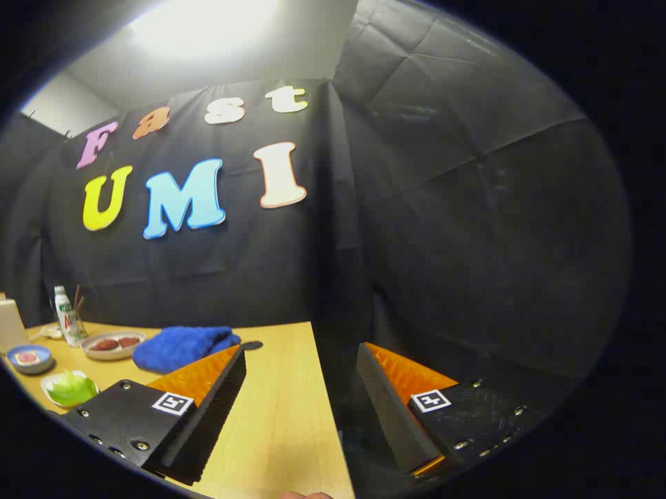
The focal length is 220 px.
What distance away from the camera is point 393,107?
0.458 m

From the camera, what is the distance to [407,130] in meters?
0.498

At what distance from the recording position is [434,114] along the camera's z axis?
428 mm

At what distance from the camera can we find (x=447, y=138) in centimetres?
46.6

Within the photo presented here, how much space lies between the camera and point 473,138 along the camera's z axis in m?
0.428

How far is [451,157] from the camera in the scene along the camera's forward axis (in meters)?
0.501

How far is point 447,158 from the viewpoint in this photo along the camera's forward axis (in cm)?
50.9

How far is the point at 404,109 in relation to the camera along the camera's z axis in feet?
1.484

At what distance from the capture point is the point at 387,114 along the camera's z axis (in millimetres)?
480
